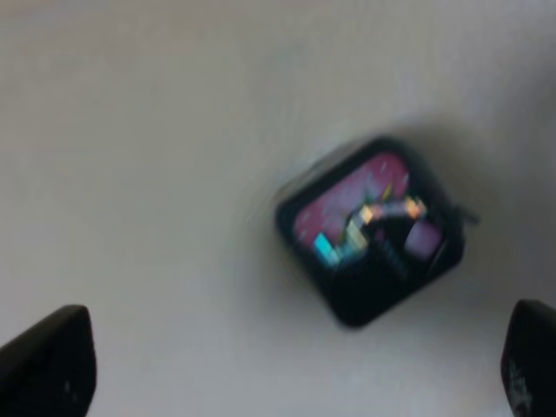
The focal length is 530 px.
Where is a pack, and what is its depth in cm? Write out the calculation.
Position in the image: (368, 228)
Endpoints: (308, 272), (438, 183)
Span in the image = √((438 − 308)² + (272 − 183)²) = 158 px
True span ≈ 4.5 cm
Distance from the camera = focal length × true span ÷ span in the image = 530 × 4.5 ÷ 158 = 15.1 cm
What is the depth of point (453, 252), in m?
0.151
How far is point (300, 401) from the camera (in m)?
0.237
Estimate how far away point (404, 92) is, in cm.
22.9
